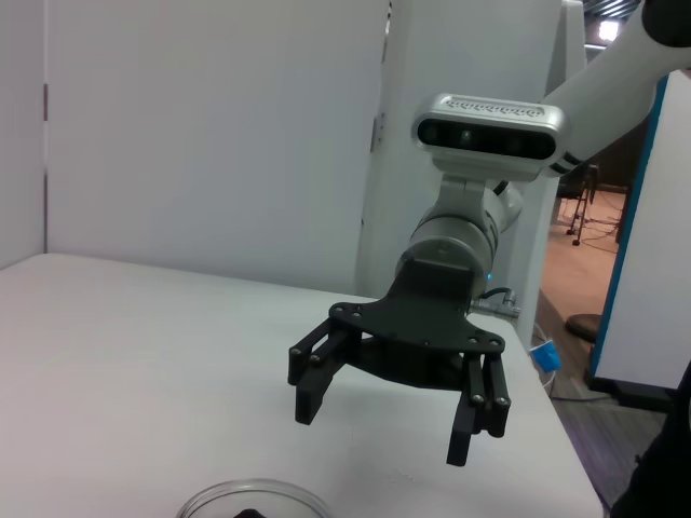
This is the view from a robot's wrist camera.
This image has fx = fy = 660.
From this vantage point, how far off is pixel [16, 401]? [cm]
About 48.0 cm.
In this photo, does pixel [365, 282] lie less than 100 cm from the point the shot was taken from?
Yes.
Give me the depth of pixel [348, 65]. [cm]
About 78.8 cm.
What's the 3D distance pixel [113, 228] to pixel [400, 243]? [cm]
About 36.4 cm.
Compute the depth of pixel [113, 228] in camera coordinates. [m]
About 0.837 m.
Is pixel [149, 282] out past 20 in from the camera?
Yes.
